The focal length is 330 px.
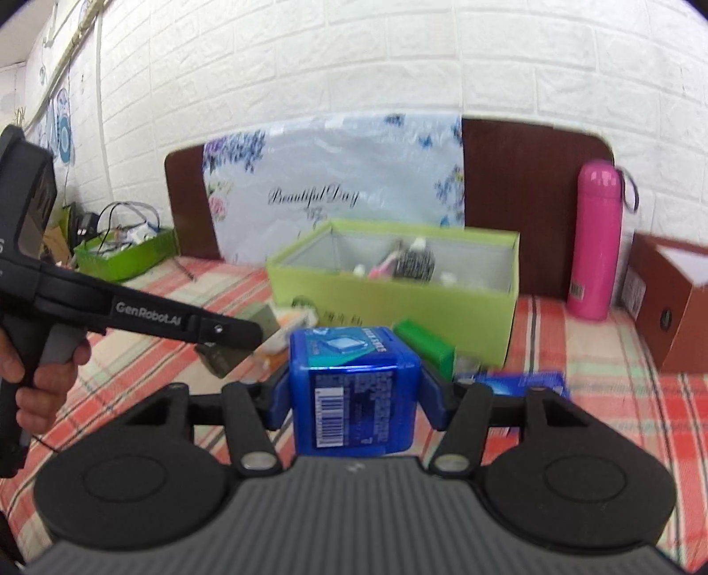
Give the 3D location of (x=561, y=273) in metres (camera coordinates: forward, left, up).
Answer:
(0.407, -0.296, 0.019)

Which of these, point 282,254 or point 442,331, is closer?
point 442,331

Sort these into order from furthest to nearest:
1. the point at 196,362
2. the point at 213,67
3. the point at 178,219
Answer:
the point at 178,219, the point at 213,67, the point at 196,362

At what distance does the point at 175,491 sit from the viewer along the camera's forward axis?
0.042 m

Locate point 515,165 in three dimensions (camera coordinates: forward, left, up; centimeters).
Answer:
(37.7, -21.2, 16.0)

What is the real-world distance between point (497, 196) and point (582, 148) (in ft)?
0.472

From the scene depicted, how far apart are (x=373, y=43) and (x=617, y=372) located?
537mm

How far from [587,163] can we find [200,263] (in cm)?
73.1

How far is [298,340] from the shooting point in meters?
0.134

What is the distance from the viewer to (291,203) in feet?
1.786

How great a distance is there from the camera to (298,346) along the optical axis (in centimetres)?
12.7

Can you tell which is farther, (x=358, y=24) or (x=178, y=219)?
(x=178, y=219)

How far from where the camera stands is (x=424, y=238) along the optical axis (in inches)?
17.55

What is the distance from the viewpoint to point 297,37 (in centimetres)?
42.5

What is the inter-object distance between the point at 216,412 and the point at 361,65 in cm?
49.9

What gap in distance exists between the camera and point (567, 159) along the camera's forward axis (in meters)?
0.341

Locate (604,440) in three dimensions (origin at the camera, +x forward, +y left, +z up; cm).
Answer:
(5.1, -5.5, -3.4)

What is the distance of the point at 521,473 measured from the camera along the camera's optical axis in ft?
0.158

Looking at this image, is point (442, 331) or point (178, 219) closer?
point (442, 331)

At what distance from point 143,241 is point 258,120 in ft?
1.314

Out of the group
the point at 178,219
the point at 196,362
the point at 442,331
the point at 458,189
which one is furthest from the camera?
the point at 178,219

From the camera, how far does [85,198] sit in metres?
0.933

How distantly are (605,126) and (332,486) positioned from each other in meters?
0.502
